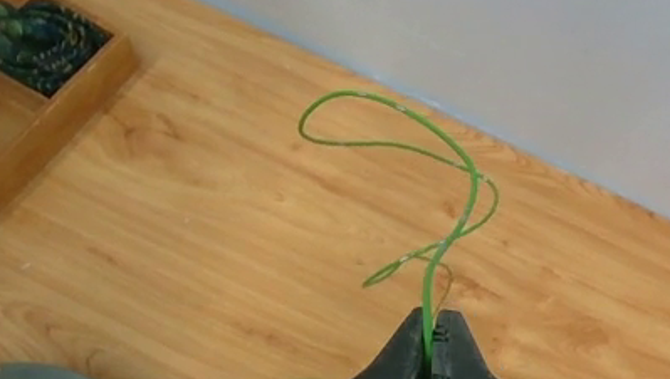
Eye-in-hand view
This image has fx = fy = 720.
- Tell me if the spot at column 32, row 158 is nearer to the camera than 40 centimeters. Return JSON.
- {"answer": false}
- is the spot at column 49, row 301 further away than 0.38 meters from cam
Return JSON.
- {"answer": true}
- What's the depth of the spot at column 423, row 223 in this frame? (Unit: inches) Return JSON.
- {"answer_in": 25.0}
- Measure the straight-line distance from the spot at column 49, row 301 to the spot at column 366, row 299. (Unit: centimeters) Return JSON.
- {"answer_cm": 24.6}
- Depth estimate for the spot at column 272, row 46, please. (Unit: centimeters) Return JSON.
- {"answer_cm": 72.1}
